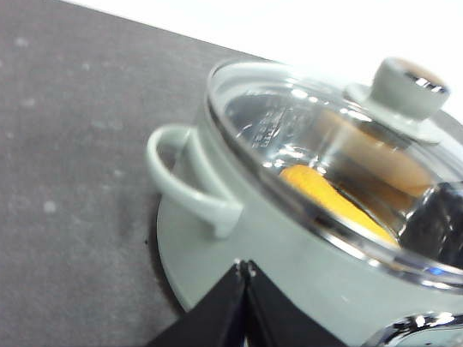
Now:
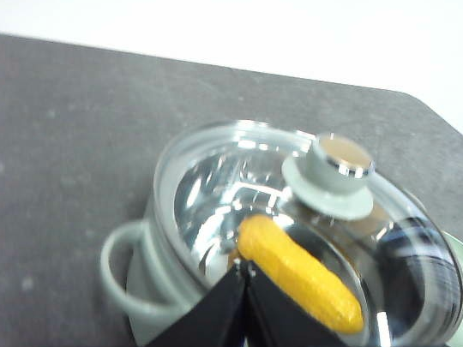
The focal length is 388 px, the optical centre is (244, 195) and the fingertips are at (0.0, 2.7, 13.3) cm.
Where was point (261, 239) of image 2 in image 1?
[303, 184]
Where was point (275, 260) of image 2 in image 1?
[317, 201]
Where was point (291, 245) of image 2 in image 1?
[334, 193]
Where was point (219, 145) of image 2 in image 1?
[272, 86]
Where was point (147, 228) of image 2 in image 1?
[196, 133]
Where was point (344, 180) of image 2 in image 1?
[420, 93]
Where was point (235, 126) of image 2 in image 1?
[288, 69]
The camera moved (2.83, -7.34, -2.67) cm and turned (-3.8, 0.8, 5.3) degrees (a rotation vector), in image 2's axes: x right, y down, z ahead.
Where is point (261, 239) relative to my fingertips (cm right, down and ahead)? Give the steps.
Match in image 1: (303, 184)
Lens distortion: small
Without the rotation = (303, 184) rotated by (3.8, -0.8, -5.3) degrees = (295, 153)
Disparity in y = 153 - 239 = -86 px
Pixels from centre = 153 - 195 = -42 px
Depth = (focal length * move down - pixels from centre * move ahead) / disparity = (388 * (-7.34) - (-42) * (-2.67)) / (-86) = (-2847.92 - 112.14) / (-86) = -2960.06 / (-86) = 34.4 cm
Right of the camera = (x - centre x) * depth / focal length = (261 - 244) * 34.4 / 388 = 1.5 cm
Down from the camera = (y - centre y) * depth / focal length = (239 - 195) * 34.4 / 388 = 3.9 cm
From the fingertips = (right, down, depth) - fingertips = (1.5, 3.9, 34.4) - (0.0, 2.7, 13.3) = (1.5, 1.2, 21.1) cm
Between the fingers? no
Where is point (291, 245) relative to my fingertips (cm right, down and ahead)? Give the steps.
Match in image 1: (334, 193)
Lens distortion: small
Without the rotation = (334, 193) rotated by (3.8, -0.8, -5.3) degrees = (327, 159)
Disparity in y = 159 - 245 = -86 px
Pixels from centre = 159 - 195 = -36 px
Depth = (focal length * move down - pixels from centre * move ahead) / disparity = (388 * (-7.34) - (-36) * (-2.67)) / (-86) = (-2847.92 - 96.12) / (-86) = -2944.04 / (-86) = 34.2 cm
Right of the camera = (x - centre x) * depth / focal length = (291 - 244) * 34.2 / 388 = 4.1 cm
Down from the camera = (y - centre y) * depth / focal length = (245 - 195) * 34.2 / 388 = 4.4 cm
From the fingertips = (right, down, depth) - fingertips = (4.1, 4.4, 34.2) - (0.0, 2.7, 13.3) = (4.1, 1.7, 20.9) cm
Between the fingers? no
